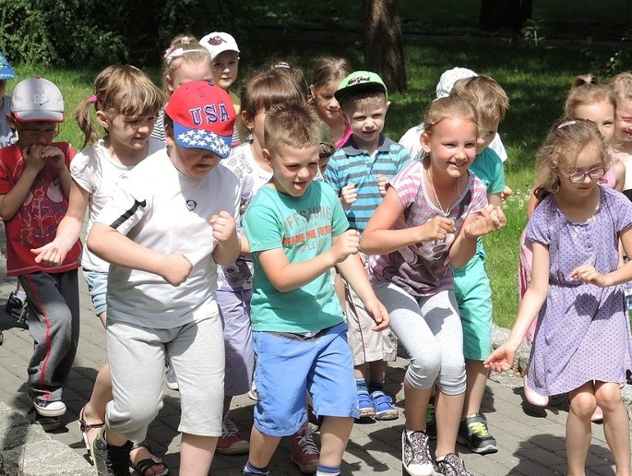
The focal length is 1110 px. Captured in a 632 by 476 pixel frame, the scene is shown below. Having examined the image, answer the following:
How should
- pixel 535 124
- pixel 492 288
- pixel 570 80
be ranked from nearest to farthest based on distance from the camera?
pixel 492 288
pixel 535 124
pixel 570 80

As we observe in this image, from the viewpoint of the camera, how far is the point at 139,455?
5201 millimetres

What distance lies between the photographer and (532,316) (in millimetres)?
4836

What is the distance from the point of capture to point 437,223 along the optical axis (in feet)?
15.2

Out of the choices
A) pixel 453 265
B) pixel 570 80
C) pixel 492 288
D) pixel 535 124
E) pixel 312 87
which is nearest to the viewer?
pixel 453 265

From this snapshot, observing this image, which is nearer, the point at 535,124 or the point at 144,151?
the point at 144,151

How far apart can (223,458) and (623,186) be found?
8.38ft

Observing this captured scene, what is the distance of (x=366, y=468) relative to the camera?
534cm

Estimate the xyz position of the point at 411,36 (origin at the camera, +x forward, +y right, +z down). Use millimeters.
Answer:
(22612, 1926, -4084)

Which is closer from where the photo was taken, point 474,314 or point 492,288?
point 474,314

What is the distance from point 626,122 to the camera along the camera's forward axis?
6022mm

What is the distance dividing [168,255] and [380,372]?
2.10 meters

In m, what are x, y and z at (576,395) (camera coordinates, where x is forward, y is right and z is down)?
(4.83, 1.13, 0.68)

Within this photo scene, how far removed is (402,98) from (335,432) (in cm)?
1072

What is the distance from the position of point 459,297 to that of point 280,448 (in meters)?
1.18

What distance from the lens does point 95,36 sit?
58.0 feet

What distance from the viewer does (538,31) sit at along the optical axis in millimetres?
22403

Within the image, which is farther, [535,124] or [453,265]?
[535,124]

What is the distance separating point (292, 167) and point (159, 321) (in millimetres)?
860

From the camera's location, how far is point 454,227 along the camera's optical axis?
4715 millimetres

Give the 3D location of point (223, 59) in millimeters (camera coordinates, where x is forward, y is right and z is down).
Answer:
(6947, -574, -1111)

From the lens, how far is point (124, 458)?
4823 mm

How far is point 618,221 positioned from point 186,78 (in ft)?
8.21
